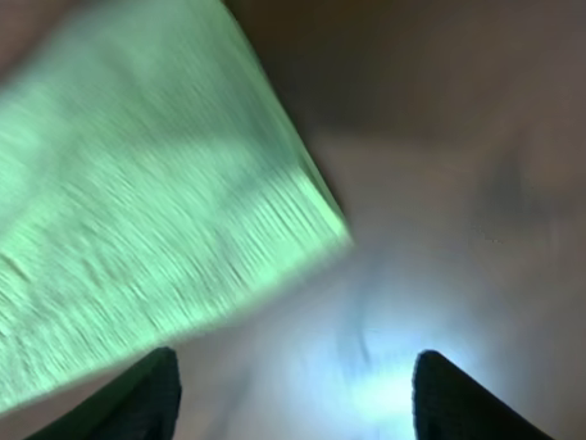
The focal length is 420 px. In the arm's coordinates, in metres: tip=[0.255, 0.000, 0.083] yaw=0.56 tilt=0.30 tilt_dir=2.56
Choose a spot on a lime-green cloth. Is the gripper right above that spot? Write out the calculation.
Lime-green cloth: at (116, 207)
Where the gripper would land: (321, 273)
Offset right in the picture ≈ -0.097 m
Offset up in the picture ≈ 0.029 m
Picture right, in the arm's axes = (cos(yaw), sin(yaw)) = (cos(0.56), sin(0.56)) = (0.847, 0.531)
Picture up, in the arm's axes = (-sin(yaw), cos(yaw)) = (-0.531, 0.847)
Move = offset right × picture right + offset up × picture up = -0.097 × (0.847, 0.531) + 0.029 × (-0.531, 0.847) = (-0.098, -0.027) m
Target = tip + move = (0.255, 0.000) + (-0.098, -0.027) = (0.157, -0.027) m
Distance to move = √((-0.098)² + (-0.027)²) = 0.102 m
Lined up (within 0.02 m)? 0.102 ≥ 0.02, so no
